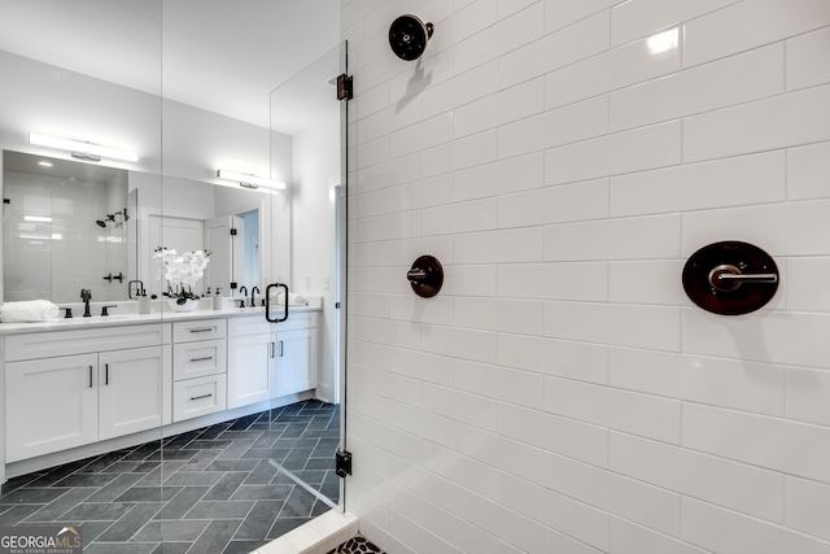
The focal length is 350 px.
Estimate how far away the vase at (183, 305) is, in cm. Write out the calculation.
Edge pixels: (167, 303), (198, 302)
Real span ≈ 26.8 cm
Span in pixels = √((198 - 167)² + (303 - 302)²) = 31 px
Distance = focal length · real span / span in pixels = 350 · 26.8 / 31 = 302.6 cm
